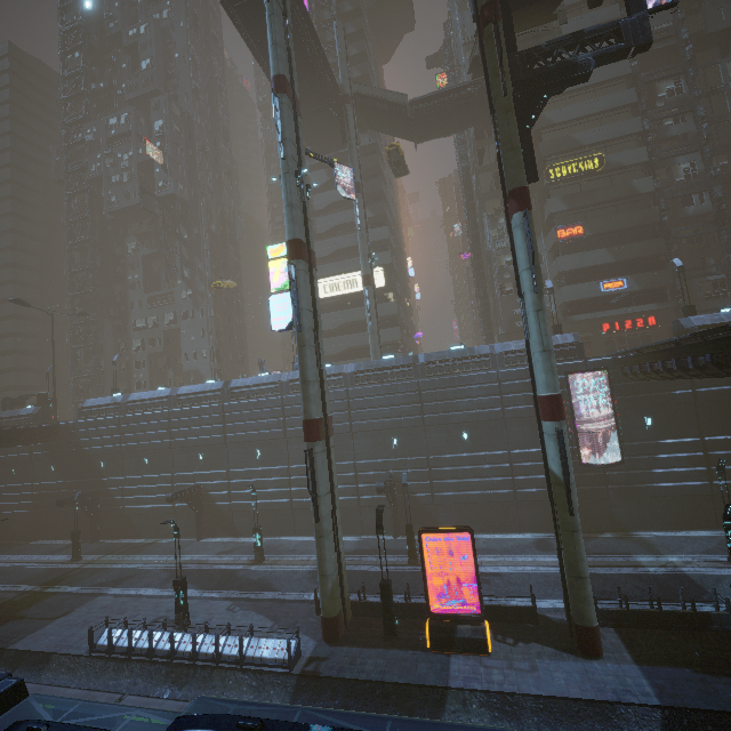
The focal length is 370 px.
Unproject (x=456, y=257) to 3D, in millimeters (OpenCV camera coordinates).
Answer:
(19487, -23164, 78438)

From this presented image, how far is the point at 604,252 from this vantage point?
34.8 m

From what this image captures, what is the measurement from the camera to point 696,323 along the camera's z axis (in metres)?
25.0

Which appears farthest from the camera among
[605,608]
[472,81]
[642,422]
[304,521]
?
[472,81]

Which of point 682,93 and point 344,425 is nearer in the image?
point 344,425

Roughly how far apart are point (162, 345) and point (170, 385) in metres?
6.01

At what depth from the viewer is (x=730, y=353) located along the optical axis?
14508 mm

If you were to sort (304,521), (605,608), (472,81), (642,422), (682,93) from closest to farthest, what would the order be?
(605,608)
(642,422)
(304,521)
(472,81)
(682,93)

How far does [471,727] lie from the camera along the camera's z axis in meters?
12.7

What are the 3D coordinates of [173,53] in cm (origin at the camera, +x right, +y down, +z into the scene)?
(-2947, -4784, 5597)

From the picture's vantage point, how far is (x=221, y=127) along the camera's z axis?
202ft

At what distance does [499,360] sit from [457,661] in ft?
63.1

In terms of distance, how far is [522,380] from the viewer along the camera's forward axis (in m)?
27.1

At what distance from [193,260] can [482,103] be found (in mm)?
41292

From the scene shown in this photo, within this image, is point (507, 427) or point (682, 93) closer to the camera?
point (507, 427)

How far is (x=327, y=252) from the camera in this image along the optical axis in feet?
146

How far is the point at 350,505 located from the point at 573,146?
40.1 m

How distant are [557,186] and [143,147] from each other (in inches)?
2172

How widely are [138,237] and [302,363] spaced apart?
52636mm

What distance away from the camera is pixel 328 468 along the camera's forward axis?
1812cm

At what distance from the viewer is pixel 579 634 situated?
14.3 metres

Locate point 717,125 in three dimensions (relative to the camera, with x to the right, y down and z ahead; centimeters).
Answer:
(3450, -2354, 3578)

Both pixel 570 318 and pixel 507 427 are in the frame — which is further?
pixel 570 318
